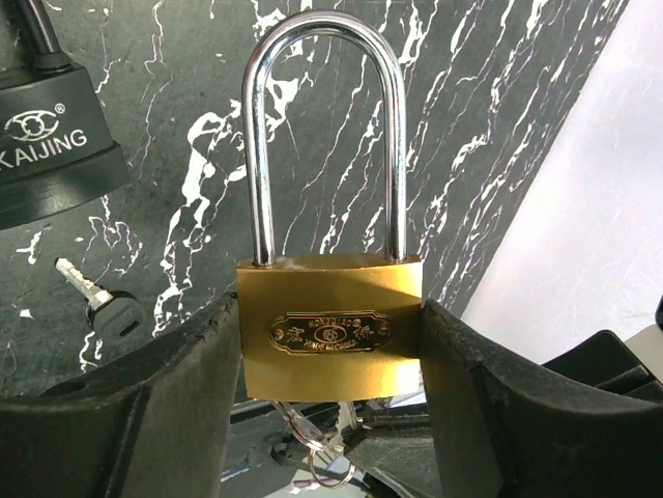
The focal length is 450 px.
Where in the image can you see a black KAIJING padlock? -> (20, 145)
Is there a closed silver shackle in view? Yes or no? -> yes
How far from the camera would you say the spot at pixel (600, 443) is? Use a full sentence. -> The range from the camera to the spot at pixel (600, 443) is 4.9 centimeters.
Find a loose black-headed key and give the pixel. -> (108, 306)
What distance is the brass padlock from the camera at? Use a full sentence. -> The camera sees the brass padlock at a depth of 13.7 centimeters.
Estimate the camera's range to the spot at pixel (549, 30). Use a full sentence. -> The z-distance from the camera to the spot at pixel (549, 30) is 45.7 centimeters.
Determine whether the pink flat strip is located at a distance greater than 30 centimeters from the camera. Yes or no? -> I don't see a pink flat strip.
